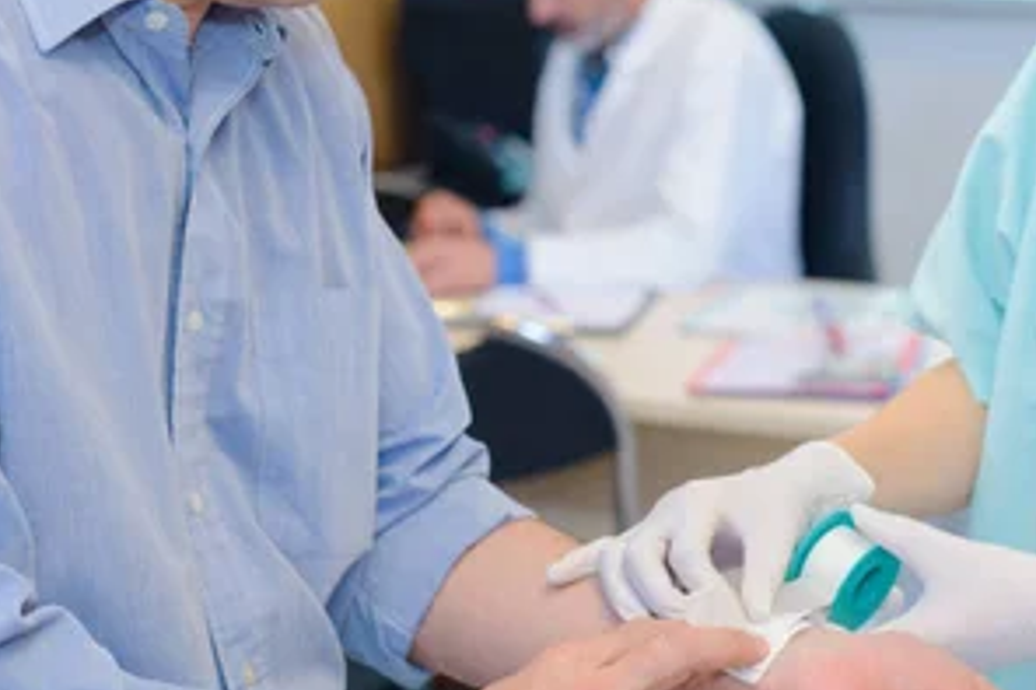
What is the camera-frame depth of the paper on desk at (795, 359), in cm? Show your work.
Edges: (709, 357), (925, 365)
True span across the line of sight ≈ 28.7 cm
Apparent span = sqrt((925 - 709)^2 + (365 - 357)^2) = 216 px
Focal length ≈ 2100 px
Depth = focal length * true span / apparent span = 2100 * 28.7 / 216 = 279.0 cm
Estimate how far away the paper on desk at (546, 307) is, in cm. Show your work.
Edges: (435, 304), (651, 304)
True span across the line of sight ≈ 31.8 cm
Apparent span = 651 - 435 = 216 px
Depth = focal length * true span / apparent span = 2100 * 31.8 / 216 = 309.2 cm
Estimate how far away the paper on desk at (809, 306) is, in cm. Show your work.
Edges: (683, 316), (904, 298)
True span across the line of sight ≈ 32.8 cm
Apparent span = sqrt((904 - 683)^2 + (316 - 298)^2) = 222 px
Depth = focal length * true span / apparent span = 2100 * 32.8 / 222 = 310.3 cm
